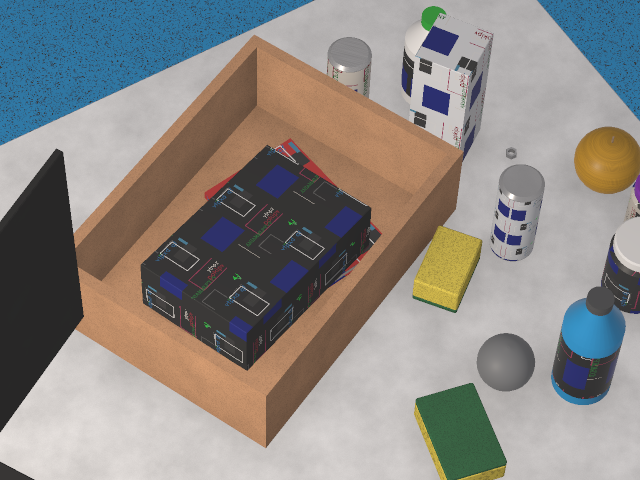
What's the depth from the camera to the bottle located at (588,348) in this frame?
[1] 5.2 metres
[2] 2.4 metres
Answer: 2
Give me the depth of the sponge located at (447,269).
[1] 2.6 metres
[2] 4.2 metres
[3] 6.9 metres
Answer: 1
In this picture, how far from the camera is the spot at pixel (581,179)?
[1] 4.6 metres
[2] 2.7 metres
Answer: 2
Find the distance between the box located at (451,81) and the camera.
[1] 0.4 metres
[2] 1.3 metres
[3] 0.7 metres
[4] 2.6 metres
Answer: 4
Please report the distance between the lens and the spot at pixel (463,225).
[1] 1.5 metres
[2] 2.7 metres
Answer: 2
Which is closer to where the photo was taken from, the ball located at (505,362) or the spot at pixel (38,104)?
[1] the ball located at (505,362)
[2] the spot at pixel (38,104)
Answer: 1
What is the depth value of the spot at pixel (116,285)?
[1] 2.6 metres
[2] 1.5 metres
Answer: 1
